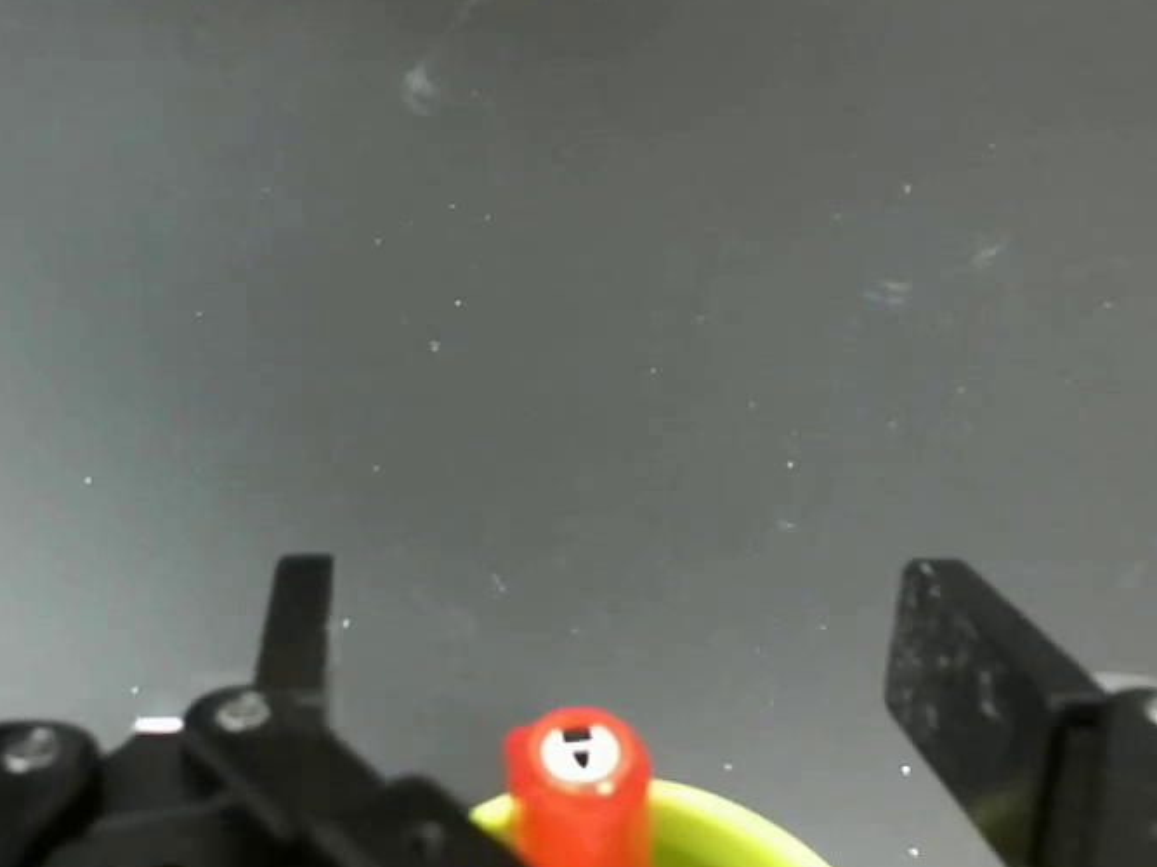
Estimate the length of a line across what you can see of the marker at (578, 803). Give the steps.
True span ≈ 1.6 cm
Edges: (515, 807), (645, 799)
Span in pixels = √((645 − 515)² + (807 − 799)²) = 130 px
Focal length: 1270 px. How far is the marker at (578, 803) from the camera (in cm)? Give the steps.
Distance from the camera = focal length × true span / span in pixels = 1270 × 1.6 / 130 = 15.6 cm
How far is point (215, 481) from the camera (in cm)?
28.8
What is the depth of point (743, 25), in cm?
33.8
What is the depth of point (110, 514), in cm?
28.4
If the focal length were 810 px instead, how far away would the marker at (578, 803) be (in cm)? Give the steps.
Distance from the camera = focal length × true span / span in pixels = 810 × 1.6 / 130 = 10.0 cm
